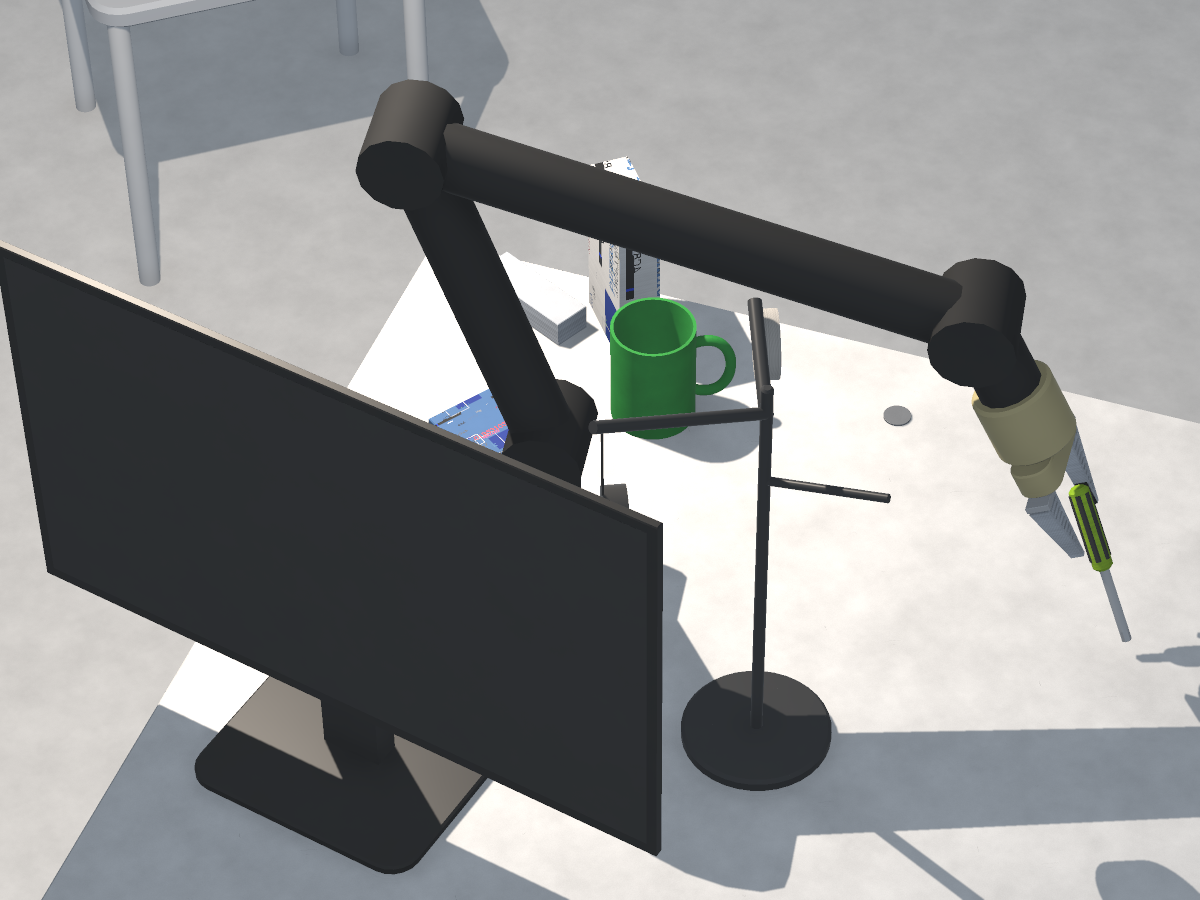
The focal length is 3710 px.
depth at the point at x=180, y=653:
4.43 m
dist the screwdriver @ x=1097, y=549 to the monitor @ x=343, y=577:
0.67 m
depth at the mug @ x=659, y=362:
3.34 m
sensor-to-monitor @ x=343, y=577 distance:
2.95 m
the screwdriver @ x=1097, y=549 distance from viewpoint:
3.17 m
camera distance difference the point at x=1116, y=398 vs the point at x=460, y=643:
1.81 m
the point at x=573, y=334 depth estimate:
3.50 m
